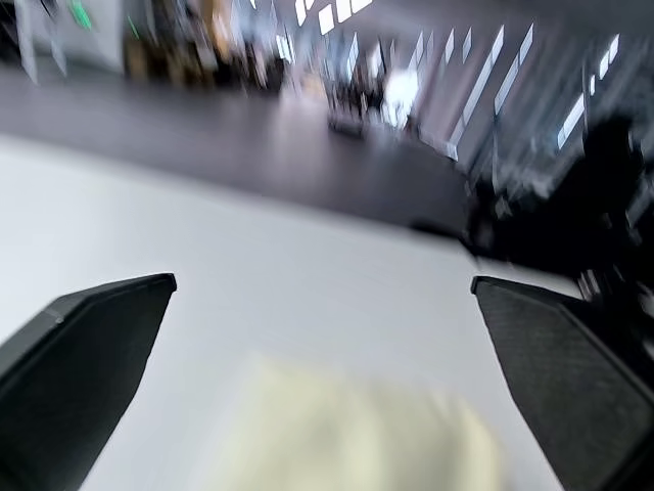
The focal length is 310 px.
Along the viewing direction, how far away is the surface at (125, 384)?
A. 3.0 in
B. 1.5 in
A
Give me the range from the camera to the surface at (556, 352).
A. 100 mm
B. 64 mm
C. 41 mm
B
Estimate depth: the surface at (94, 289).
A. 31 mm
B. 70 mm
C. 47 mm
B
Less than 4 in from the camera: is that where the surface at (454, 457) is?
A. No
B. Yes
A
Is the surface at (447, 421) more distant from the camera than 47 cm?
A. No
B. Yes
A
